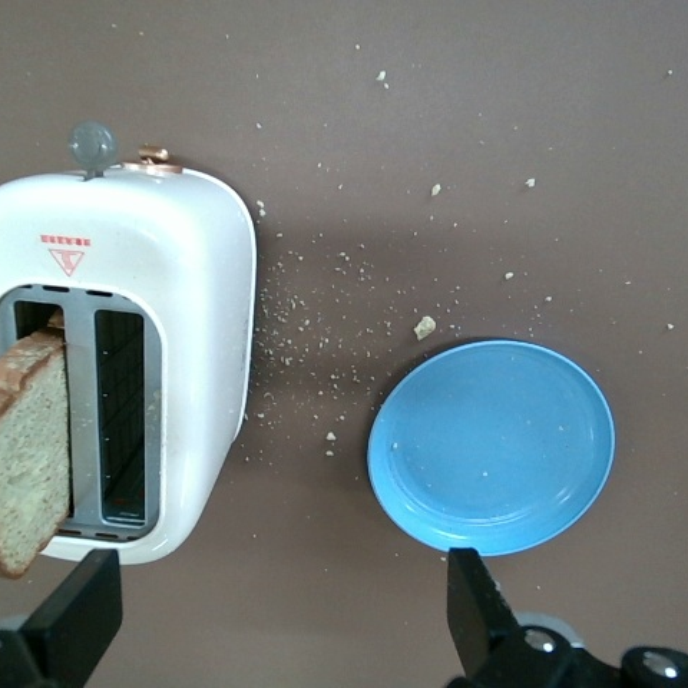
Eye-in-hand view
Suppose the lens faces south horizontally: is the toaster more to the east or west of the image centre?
east

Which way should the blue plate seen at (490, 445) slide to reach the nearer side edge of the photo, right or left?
right

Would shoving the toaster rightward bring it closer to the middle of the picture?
yes

